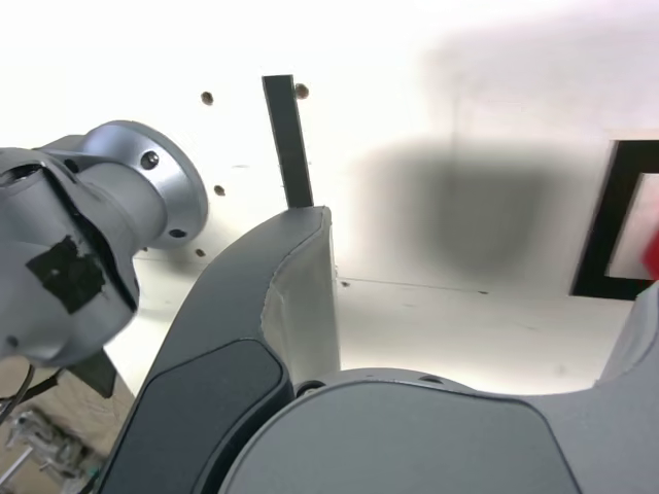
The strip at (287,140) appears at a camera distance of 0.257 m.
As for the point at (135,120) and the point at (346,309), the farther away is the point at (346,309).
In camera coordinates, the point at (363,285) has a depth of 0.310 m.
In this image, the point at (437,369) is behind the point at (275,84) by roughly 0.105 m.
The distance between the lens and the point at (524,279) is 0.267 m.
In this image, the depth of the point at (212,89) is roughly 0.251 m.
